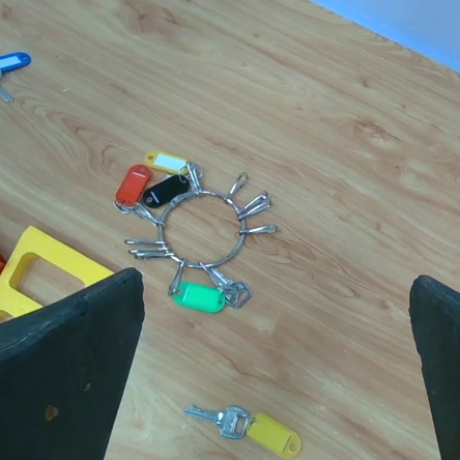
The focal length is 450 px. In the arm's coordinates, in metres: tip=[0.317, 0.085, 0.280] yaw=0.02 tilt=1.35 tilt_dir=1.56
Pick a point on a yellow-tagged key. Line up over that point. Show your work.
Yellow-tagged key: pixel (257, 429)
Going straight down, the gripper lands at: (248, 386)
Offset right in the picture ≈ 0.009 m
Offset up in the picture ≈ -0.034 m
Picture right, in the arm's axes = (cos(yaw), sin(yaw)) = (cos(0.02), sin(0.02)) = (1.000, 0.020)
Picture up, in the arm's axes = (-sin(yaw), cos(yaw)) = (-0.020, 1.000)
Move = offset right × picture right + offset up × picture up = 0.009 × (1.000, 0.020) + (-0.034) × (-0.020, 1.000) = (0.010, -0.034) m
New position = tip + move = (0.317, 0.085) + (0.010, -0.034) = (0.327, 0.051) m
Length of the move = √(0.010² + (-0.034)²) = 0.035 m
Lined up to begin with (within 0.02 m)? 0.035 ≥ 0.02, so no
